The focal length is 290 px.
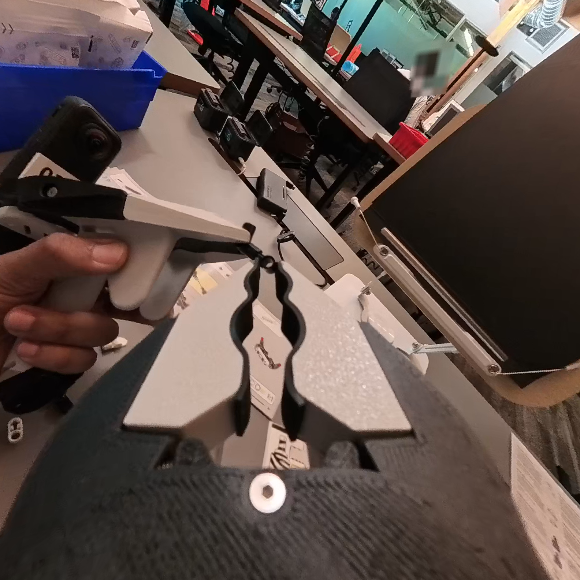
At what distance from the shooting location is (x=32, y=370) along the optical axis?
6.05 inches

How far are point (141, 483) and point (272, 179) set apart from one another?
630 mm

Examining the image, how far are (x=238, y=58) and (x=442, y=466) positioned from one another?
2.856 meters

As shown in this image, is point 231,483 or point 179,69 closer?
point 231,483

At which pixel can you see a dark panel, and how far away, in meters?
[511,203], 0.375 meters

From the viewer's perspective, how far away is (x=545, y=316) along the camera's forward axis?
14.26 inches

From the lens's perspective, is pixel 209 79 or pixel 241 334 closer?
pixel 241 334

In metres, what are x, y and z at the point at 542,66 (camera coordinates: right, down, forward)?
(0.306, -0.274, 0.383)

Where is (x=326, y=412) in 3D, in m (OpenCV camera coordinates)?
(0.008, 0.028, 0.068)

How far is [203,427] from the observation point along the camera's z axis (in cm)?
6.5

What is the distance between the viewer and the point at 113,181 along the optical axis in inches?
14.53

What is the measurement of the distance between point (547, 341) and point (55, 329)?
1.544 ft

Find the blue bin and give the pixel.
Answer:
(32, 104)

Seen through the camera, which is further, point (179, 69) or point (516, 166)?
point (179, 69)

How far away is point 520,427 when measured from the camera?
2235mm

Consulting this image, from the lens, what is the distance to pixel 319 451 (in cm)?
7.5

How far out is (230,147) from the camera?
599 mm

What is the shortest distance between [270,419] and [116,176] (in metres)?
0.364

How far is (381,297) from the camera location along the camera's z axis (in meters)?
0.635
